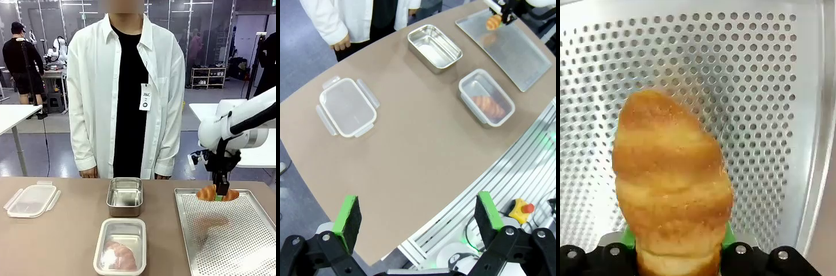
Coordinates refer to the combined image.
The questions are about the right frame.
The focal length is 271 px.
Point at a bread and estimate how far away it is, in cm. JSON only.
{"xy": [671, 172], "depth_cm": 9.9}
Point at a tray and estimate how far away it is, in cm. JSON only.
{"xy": [774, 68], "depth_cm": 17.3}
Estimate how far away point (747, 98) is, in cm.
18.2
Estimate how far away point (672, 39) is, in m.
0.170
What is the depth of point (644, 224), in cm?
9.9
